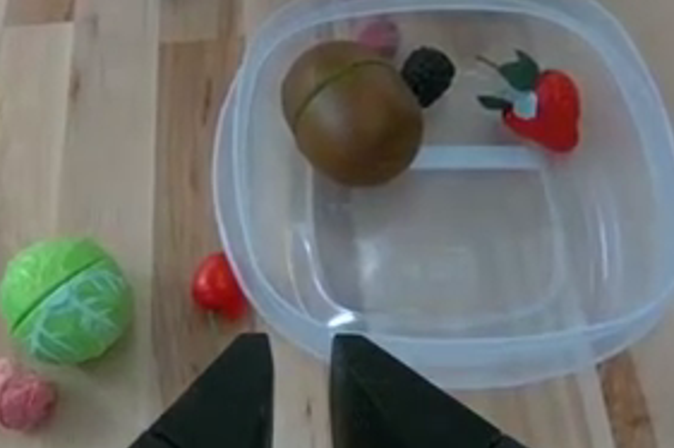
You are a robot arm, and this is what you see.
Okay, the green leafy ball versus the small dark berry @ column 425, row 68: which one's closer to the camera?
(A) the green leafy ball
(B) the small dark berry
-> (A) the green leafy ball
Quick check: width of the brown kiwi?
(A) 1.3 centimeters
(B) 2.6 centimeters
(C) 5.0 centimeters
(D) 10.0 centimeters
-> (C) 5.0 centimeters
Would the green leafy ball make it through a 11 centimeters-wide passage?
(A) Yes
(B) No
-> (A) Yes
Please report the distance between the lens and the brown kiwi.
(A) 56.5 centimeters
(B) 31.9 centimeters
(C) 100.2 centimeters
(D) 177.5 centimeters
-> (B) 31.9 centimeters
